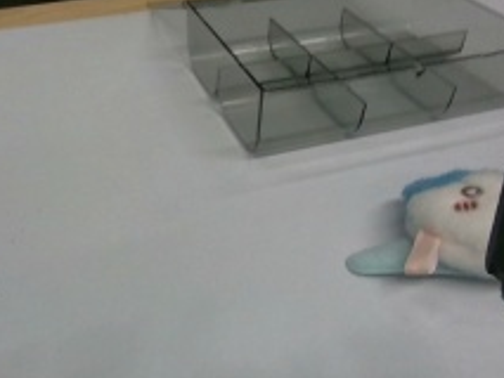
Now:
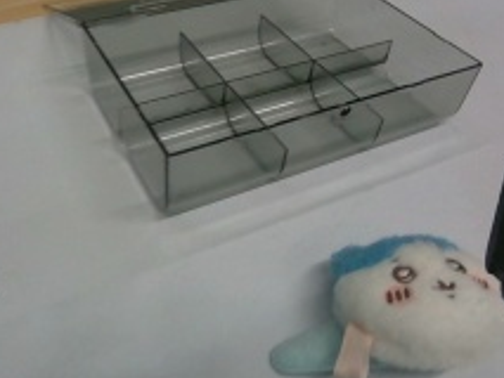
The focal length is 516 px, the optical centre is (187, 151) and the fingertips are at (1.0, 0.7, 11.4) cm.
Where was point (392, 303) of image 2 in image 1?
[460, 211]
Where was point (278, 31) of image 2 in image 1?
[358, 23]
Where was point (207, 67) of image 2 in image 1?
[293, 44]
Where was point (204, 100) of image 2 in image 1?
[290, 74]
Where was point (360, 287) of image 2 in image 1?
[431, 200]
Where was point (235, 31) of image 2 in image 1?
[318, 27]
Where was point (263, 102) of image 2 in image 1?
[343, 73]
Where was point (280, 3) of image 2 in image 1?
[362, 0]
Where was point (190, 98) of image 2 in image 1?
[278, 68]
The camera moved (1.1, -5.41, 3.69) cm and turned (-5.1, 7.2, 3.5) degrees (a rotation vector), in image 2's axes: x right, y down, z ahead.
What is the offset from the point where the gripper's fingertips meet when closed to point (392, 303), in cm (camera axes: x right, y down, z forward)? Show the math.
Match in image 1: (460, 211)
Lens distortion: small
With the camera's turn undone = (460, 211) rotated by (5.1, -7.2, -3.5) degrees = (382, 149)
Shift in y = 149 - 303 = -154 px
Pixels from centre = 149 - 151 = -2 px
Depth = (focal length × move down - pixels from centre × move ahead) / shift = (516 × (-5.41) - (-2) × 3.69) / (-154) = (-2791.56 - (-7.38)) / (-154) = -2784.18 / (-154) = 18.1 cm
Right of the camera = (x - centre x) × depth / focal length = (392 - 187) × 18.1 / 516 = 7.2 cm
Down from the camera = (y - centre y) × depth / focal length = (303 - 151) × 18.1 / 516 = 5.3 cm
From the fingertips = (right, down, depth) - fingertips = (7.2, 5.3, 18.1) - (1.0, 0.7, 11.4) = (6.2, 4.6, 6.7) cm
Between the fingers? no
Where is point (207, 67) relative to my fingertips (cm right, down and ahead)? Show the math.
Match in image 1: (293, 44)
Lens distortion: small
With the camera's turn undone = (293, 44) rotated by (5.1, -7.2, -3.5) degrees = (220, -7)
Shift in y = -7 - 67 = -74 px
Pixels from centre = -7 - 151 = -158 px
Depth = (focal length × move down - pixels from centre × move ahead) / shift = (516 × (-5.41) - (-158) × 3.69) / (-74) = (-2791.56 - (-583.02)) / (-74) = -2208.54 / (-74) = 29.8 cm
Right of the camera = (x - centre x) × depth / focal length = (207 - 187) × 29.8 / 516 = 1.2 cm
Down from the camera = (y - centre y) × depth / focal length = (67 - 151) × 29.8 / 516 = -4.9 cm
From the fingertips = (right, down, depth) - fingertips = (1.2, -4.9, 29.8) - (1.0, 0.7, 11.4) = (0.2, -5.6, 18.4) cm
Between the fingers? no
